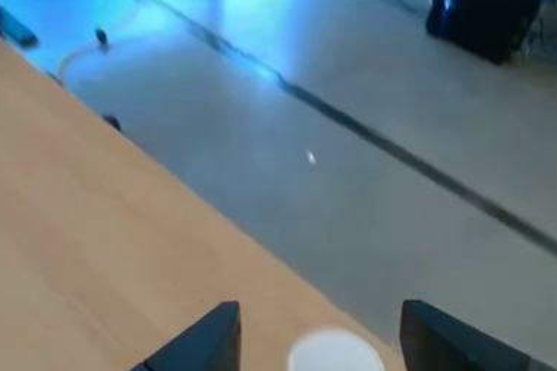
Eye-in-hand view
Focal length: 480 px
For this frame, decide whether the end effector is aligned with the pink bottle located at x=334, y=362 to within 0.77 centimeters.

No

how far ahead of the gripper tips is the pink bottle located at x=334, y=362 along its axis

9 millimeters

